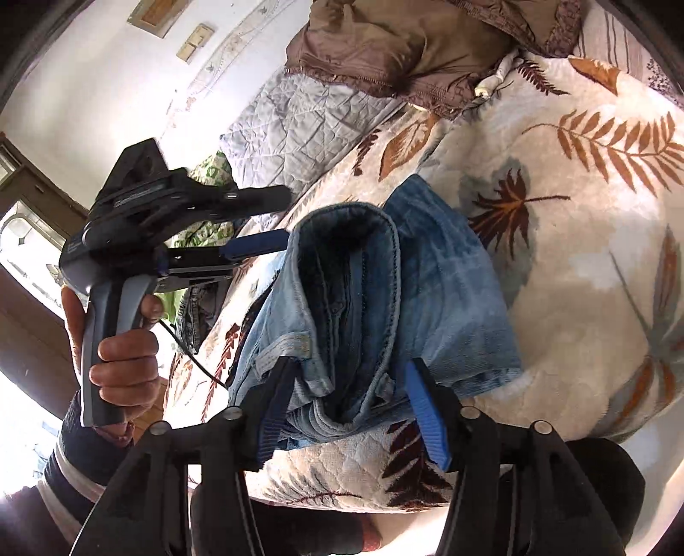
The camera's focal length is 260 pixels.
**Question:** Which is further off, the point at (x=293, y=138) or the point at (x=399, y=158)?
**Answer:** the point at (x=293, y=138)

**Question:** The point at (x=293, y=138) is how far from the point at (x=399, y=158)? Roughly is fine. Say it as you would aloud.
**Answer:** twenty-six centimetres

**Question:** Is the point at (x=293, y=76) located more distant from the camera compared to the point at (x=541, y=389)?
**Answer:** yes

